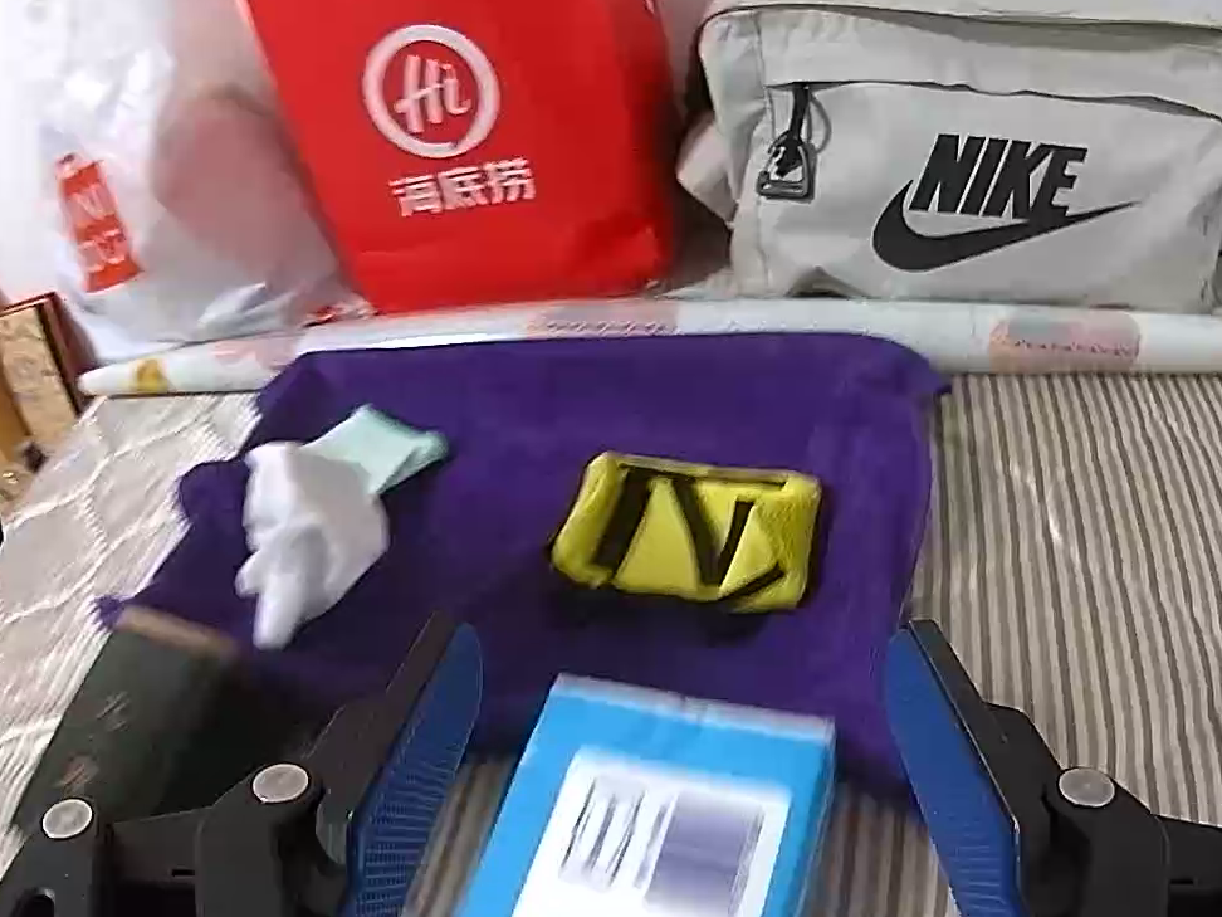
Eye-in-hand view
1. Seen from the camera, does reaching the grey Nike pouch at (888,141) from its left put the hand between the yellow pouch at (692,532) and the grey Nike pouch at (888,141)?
yes
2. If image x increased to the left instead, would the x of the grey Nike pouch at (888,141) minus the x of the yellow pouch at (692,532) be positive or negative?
negative
